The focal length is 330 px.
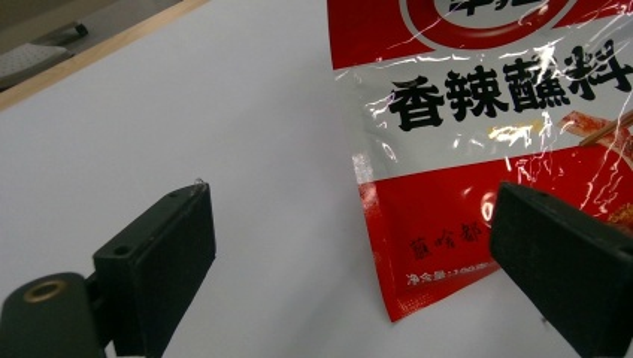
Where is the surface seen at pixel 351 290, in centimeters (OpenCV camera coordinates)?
(1.8, 5.7, 16.7)

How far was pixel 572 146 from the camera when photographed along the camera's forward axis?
0.146 meters

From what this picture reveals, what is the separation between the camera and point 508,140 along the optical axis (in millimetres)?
150

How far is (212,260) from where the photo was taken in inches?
3.74

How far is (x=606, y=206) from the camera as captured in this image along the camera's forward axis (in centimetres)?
14.2

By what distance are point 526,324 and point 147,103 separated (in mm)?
314

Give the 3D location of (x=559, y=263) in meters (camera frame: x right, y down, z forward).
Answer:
(0.055, 0.019, 0.074)

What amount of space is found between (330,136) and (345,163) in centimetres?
2.8

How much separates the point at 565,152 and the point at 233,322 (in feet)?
0.583

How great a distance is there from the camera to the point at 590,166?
0.144 m

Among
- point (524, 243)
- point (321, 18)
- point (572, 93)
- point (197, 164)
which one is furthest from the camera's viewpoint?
point (321, 18)

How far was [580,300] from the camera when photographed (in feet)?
0.227

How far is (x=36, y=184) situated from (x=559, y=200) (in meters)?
0.315

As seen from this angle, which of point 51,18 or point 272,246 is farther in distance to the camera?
point 51,18

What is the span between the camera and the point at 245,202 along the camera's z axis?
0.685ft

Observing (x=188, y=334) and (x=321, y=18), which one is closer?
(x=188, y=334)

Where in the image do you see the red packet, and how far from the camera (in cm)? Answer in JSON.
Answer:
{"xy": [484, 96], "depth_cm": 15.4}

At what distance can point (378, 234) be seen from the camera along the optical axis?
6.15 inches
